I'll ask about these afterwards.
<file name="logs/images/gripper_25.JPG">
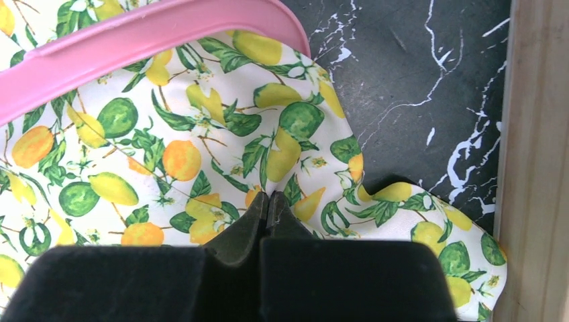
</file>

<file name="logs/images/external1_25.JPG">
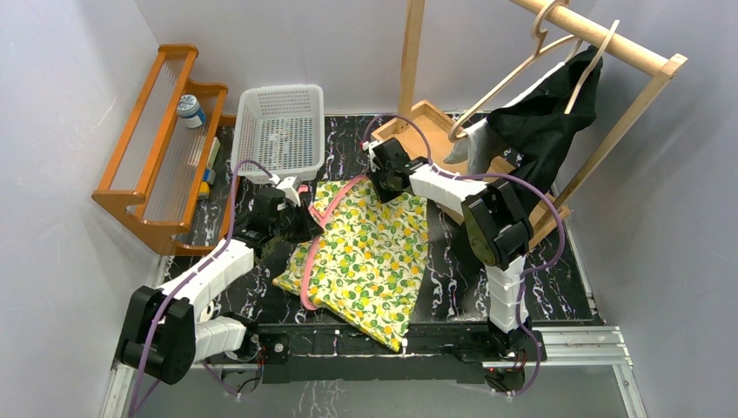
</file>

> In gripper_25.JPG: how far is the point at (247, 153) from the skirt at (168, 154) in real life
About 1.7 inches
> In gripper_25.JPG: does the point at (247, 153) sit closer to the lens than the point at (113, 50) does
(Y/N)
N
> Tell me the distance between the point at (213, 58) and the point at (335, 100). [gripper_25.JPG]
About 2.6 inches
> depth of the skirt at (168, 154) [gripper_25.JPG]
About 6.2 inches
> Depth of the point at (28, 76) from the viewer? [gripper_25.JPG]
About 4.4 inches
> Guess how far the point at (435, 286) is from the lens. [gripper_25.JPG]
About 1.2 inches
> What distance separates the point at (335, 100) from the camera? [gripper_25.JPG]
About 6.0 inches
